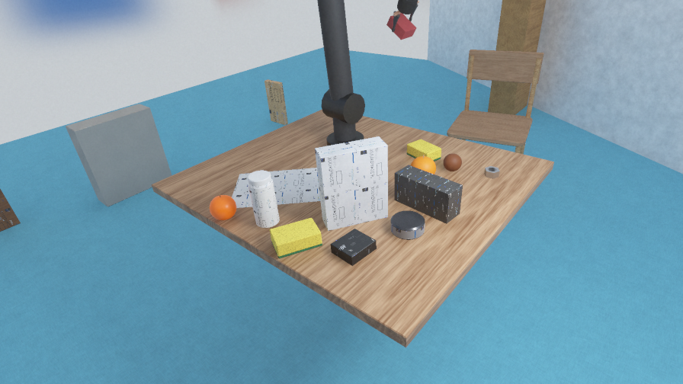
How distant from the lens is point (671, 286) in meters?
1.868

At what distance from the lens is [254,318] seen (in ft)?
6.117

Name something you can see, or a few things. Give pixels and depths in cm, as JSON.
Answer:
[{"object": "nut", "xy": [492, 172], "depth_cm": 120.1}, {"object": "can", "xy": [407, 225], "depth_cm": 98.0}, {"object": "box", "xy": [428, 193], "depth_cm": 103.6}, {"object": "ball", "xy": [452, 162], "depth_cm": 122.7}]

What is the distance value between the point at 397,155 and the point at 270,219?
0.539m

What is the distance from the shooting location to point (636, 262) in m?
2.013

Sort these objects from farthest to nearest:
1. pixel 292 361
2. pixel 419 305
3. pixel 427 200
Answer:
pixel 292 361, pixel 427 200, pixel 419 305

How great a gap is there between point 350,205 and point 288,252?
0.640ft

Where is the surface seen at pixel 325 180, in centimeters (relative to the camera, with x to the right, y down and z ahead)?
(-3.9, -2.8, 96.1)

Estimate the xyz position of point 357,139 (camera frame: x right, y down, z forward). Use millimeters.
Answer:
(59, -190, 1436)

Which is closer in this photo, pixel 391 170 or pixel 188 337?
pixel 391 170

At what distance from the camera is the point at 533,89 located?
240.9cm

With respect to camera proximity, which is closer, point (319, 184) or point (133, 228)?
point (319, 184)

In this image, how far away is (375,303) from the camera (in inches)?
32.22

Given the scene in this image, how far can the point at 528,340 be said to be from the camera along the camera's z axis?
5.465ft

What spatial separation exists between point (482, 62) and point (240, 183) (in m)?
1.862

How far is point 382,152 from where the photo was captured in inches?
38.18

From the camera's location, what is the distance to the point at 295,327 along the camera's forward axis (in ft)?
5.919

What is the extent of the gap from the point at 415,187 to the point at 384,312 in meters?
0.381
